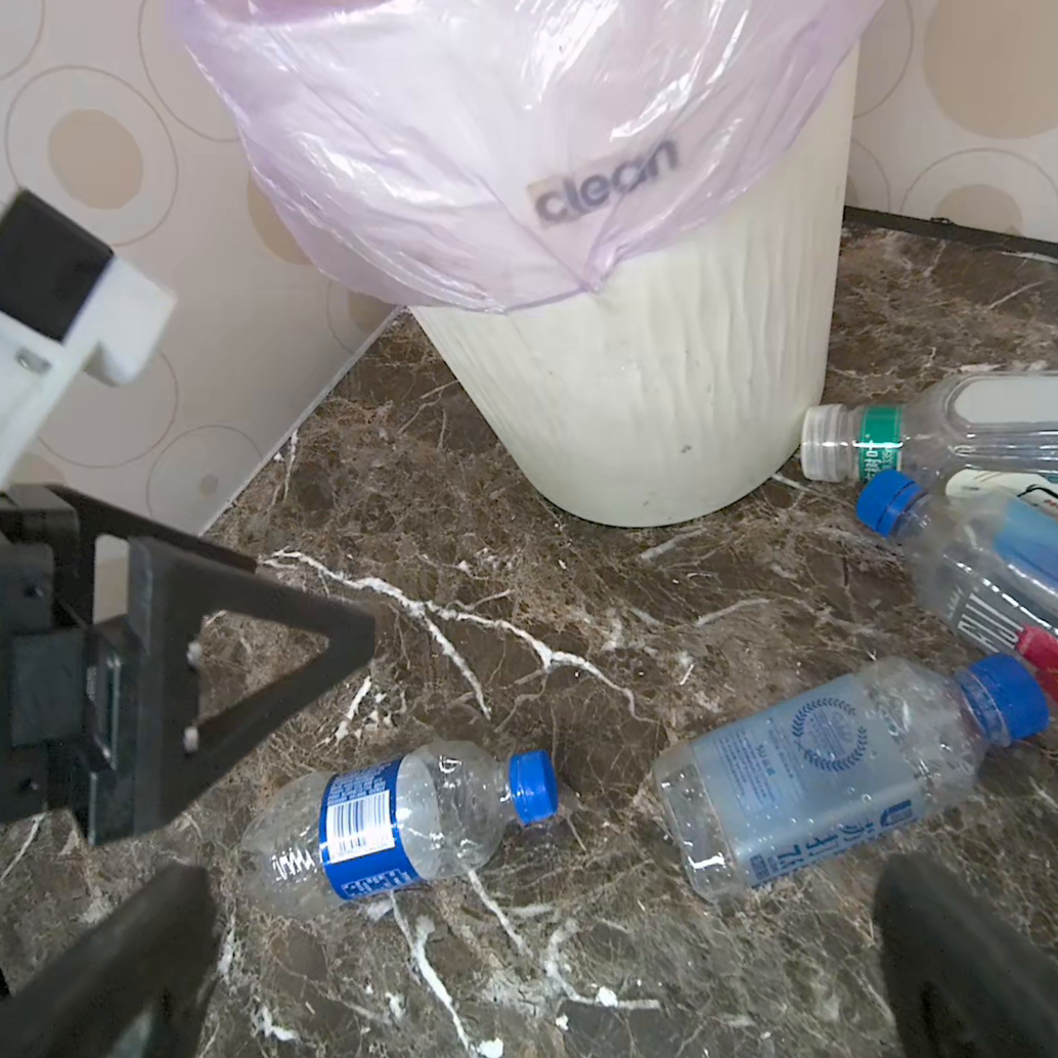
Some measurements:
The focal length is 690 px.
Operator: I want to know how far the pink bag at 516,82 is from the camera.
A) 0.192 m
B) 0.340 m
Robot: A
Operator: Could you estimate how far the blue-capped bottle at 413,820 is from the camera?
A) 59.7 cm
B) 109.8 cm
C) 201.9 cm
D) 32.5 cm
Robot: D
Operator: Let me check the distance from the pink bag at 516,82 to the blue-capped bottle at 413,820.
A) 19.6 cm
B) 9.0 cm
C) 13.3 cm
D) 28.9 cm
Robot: D
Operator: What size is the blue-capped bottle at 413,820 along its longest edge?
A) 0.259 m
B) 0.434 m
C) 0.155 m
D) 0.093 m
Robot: C
